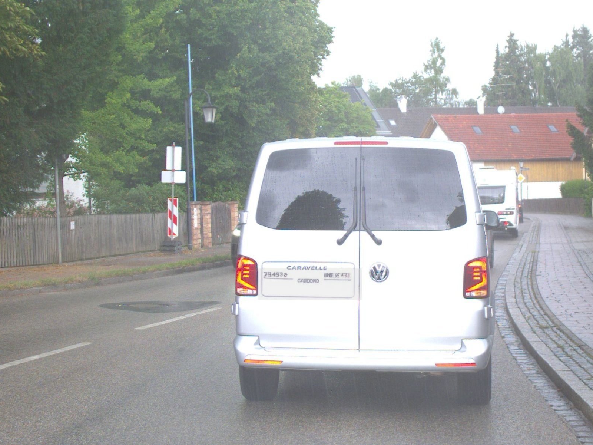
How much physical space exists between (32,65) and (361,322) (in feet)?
55.3

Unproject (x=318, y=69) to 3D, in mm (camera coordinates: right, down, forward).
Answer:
(859, -5901, 49308)

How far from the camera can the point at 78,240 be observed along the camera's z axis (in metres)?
27.6

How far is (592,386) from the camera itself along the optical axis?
9.63 metres

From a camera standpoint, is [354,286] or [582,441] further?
[354,286]

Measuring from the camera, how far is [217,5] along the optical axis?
42.8 metres

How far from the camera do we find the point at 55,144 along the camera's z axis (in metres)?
25.7

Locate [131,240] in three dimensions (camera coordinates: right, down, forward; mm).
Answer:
(-4032, 447, 30936)

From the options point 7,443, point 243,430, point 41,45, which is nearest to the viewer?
point 7,443

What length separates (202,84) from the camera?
131 ft

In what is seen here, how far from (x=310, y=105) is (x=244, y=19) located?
6.42 meters

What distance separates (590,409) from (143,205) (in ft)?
92.5

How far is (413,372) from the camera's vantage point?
8.44 metres

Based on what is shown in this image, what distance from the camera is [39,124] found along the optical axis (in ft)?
83.5

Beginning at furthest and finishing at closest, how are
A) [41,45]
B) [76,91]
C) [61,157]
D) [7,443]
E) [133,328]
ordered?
[61,157] → [76,91] → [41,45] → [133,328] → [7,443]

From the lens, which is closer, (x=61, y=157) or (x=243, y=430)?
(x=243, y=430)

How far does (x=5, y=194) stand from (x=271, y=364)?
17.0m

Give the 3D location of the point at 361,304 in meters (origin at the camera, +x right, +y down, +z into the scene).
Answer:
(0.44, 0.55, 8.54)

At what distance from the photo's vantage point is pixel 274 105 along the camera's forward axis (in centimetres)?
4273

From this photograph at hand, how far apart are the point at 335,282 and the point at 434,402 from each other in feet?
3.45

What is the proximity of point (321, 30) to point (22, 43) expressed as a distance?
1121 inches

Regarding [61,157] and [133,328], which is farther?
[61,157]

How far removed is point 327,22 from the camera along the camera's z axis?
52319 millimetres
